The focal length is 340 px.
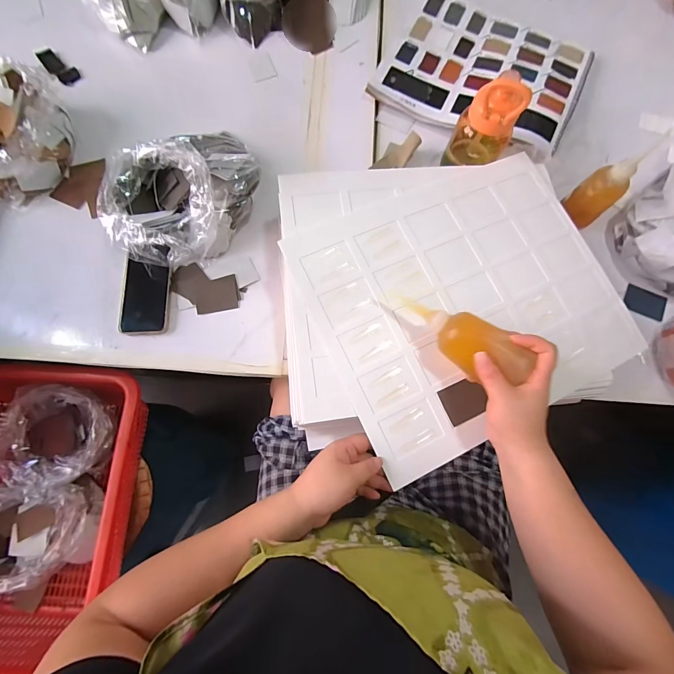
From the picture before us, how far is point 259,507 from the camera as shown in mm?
370

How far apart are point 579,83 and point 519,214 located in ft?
1.25

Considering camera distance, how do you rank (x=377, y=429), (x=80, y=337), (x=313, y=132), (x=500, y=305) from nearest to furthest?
(x=377, y=429) → (x=500, y=305) → (x=80, y=337) → (x=313, y=132)

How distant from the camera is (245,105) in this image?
669mm

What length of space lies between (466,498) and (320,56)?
2.861 ft

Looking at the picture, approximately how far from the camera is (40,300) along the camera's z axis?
0.56 meters

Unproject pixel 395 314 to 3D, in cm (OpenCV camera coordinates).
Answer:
(7.8, -3.0, 45.5)

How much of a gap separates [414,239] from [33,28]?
3.048 ft

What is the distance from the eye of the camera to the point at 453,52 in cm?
67.1

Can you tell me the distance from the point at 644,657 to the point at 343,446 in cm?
30.2

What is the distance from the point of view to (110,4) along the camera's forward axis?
0.65 metres

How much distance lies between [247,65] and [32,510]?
3.059 feet

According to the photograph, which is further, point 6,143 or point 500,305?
point 6,143

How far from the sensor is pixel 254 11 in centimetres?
68.9

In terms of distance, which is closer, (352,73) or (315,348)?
(315,348)

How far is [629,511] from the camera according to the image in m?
0.99

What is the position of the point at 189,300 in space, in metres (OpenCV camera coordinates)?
(-0.244, -0.060, 0.564)

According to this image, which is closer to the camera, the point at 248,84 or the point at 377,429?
the point at 377,429

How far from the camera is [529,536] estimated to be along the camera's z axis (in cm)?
35.5

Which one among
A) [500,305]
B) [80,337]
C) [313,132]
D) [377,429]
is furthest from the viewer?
[313,132]

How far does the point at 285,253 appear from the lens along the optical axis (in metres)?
0.47

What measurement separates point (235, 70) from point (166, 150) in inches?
12.42

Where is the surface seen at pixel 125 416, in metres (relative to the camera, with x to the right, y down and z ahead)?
(-0.357, 0.134, 0.577)
